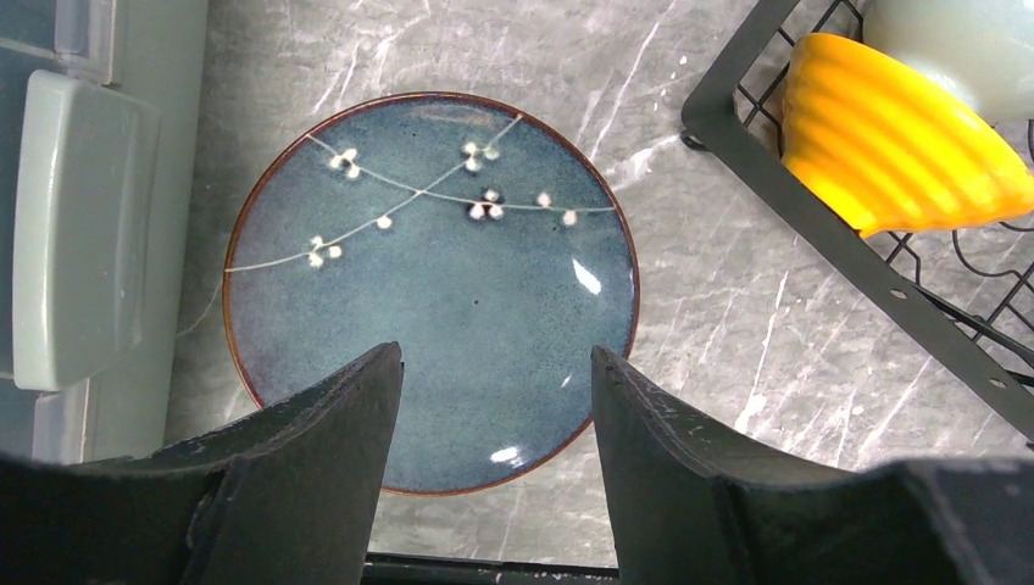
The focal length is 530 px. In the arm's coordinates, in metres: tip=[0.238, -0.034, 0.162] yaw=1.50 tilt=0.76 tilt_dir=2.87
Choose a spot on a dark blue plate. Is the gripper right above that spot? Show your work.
Dark blue plate: at (432, 238)
Spot straight below the gripper: (456, 289)
Offset right in the image ≈ -0.013 m
Offset up in the image ≈ 0.028 m
Image right, in the arm's axes = (cos(yaw), sin(yaw)) = (cos(1.50), sin(1.50)) = (0.071, 0.997)
Image up, in the arm's axes = (-sin(yaw), cos(yaw)) = (-0.997, 0.071)
Move = offset right × image right + offset up × image up = -0.013 × (0.071, 0.997) + 0.028 × (-0.997, 0.071) = (-0.029, -0.011) m
Goal = tip + move = (0.238, -0.034) + (-0.029, -0.011) = (0.209, -0.045) m
Distance to move = √((-0.029)² + (-0.011)²) = 0.031 m
Lined up (within 0.02 m)? 0.031 ≥ 0.02, so no
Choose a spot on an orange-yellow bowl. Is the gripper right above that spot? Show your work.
Orange-yellow bowl: at (895, 155)
Spot straight below the gripper: (456, 289)
Offset right in the image ≈ 0.171 m
Offset up in the image ≈ 0.066 m
Image right, in the arm's axes = (cos(yaw), sin(yaw)) = (cos(1.50), sin(1.50)) = (0.071, 0.997)
Image up, in the arm's axes = (-sin(yaw), cos(yaw)) = (-0.997, 0.071)
Move = offset right × image right + offset up × image up = 0.171 × (0.071, 0.997) + 0.066 × (-0.997, 0.071) = (-0.054, 0.175) m
Goal = tip + move = (0.238, -0.034) + (-0.054, 0.175) = (0.184, 0.141) m
Distance to move = √((-0.054)² + 0.175²) = 0.183 m
Lined up (within 0.02 m)? 0.183 ≥ 0.02, so no
